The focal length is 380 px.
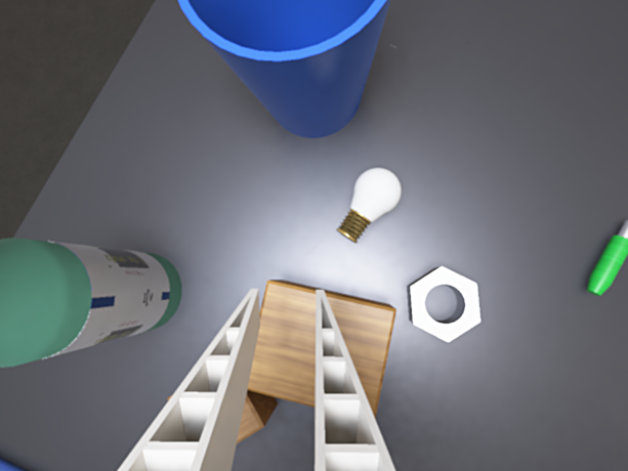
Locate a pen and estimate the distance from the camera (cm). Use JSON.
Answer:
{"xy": [8, 469], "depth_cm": 21.5}

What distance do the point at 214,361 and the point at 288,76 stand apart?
0.098 meters

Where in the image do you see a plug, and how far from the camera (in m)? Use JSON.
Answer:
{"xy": [612, 259], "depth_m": 0.191}

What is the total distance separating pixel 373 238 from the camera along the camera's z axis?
0.700 ft

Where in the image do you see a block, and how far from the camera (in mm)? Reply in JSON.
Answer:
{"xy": [295, 341], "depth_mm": 175}

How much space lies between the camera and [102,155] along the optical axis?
23.7 centimetres

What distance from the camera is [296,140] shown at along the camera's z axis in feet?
0.736

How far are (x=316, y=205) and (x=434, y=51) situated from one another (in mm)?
114

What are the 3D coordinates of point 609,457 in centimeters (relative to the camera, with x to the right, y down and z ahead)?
(14.8, 11.1, 18.9)

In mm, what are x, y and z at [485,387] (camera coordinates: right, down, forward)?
(90, 80, 199)

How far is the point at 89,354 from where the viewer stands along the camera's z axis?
22.3 centimetres

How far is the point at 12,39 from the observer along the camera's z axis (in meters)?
1.021

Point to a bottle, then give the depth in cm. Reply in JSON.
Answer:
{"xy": [71, 297], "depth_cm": 13.5}

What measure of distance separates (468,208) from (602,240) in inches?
2.77

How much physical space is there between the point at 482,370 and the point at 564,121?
14.4 cm

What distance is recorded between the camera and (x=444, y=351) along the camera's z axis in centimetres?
20.3

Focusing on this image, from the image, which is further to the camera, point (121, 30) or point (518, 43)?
point (121, 30)

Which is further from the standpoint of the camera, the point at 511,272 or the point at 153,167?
the point at 153,167

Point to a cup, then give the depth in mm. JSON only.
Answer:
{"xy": [291, 23], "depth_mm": 202}

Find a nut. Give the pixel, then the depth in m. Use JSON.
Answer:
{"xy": [462, 310], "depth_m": 0.192}

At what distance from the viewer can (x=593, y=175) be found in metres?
0.205

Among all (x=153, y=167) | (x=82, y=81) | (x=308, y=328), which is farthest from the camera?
(x=82, y=81)

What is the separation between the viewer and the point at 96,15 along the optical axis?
1002mm
